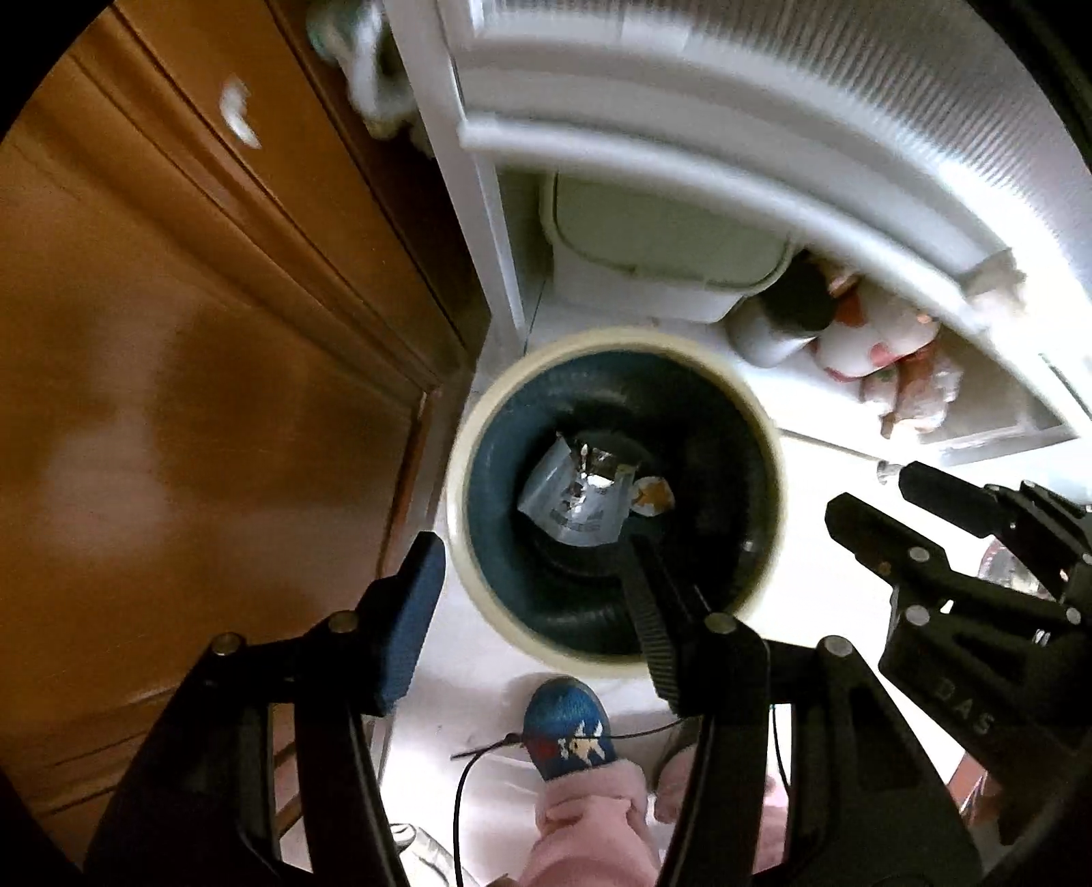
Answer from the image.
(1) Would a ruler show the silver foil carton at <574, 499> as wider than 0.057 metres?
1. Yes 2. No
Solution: 1
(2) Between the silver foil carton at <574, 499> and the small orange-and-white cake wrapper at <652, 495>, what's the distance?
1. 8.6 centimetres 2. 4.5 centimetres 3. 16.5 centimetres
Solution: 1
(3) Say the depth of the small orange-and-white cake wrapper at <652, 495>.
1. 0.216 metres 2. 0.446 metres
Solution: 2
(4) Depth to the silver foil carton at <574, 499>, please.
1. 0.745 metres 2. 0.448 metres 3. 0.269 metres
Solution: 2
